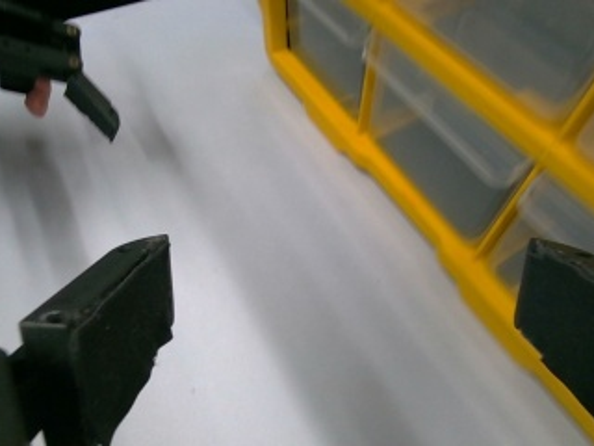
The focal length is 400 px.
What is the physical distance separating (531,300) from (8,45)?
284mm

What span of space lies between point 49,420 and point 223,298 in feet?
0.634

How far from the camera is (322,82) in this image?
0.322 meters

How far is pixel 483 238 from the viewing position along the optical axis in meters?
0.227

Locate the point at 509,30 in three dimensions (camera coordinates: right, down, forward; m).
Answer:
(0.086, -0.078, 0.161)

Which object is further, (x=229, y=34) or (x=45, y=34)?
(x=229, y=34)

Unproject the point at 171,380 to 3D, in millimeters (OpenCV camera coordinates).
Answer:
(-70, 88, 227)

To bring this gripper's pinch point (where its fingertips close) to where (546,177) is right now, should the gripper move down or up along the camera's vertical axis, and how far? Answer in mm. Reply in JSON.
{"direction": "up", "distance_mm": 26}

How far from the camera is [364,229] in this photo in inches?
11.06

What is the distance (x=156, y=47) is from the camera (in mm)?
398

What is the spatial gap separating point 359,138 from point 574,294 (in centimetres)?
23.2

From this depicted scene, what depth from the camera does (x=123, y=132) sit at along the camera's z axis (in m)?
0.334

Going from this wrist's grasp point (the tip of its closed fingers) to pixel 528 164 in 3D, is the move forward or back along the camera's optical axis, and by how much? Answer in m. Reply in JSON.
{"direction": "forward", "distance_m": 0.059}

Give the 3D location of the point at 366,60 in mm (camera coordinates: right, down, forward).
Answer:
(41, -95, 235)

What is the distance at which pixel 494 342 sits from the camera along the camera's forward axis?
9.28 inches

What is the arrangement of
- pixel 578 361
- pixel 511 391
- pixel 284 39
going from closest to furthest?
pixel 578 361 → pixel 511 391 → pixel 284 39

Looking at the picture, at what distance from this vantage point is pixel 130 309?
7.3cm

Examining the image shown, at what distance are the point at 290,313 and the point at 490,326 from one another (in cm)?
11.9

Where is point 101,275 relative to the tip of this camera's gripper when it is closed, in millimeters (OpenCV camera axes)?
(-46, 3, -39)

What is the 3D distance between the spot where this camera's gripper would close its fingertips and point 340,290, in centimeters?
14.9

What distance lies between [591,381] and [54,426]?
9.1 centimetres

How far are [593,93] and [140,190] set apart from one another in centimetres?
27.4

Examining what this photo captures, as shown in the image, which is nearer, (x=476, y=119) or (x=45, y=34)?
(x=476, y=119)

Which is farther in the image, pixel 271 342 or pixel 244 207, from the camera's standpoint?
pixel 244 207

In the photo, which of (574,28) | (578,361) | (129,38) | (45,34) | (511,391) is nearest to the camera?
(578,361)

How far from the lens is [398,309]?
248 mm

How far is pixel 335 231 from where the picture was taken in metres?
0.280
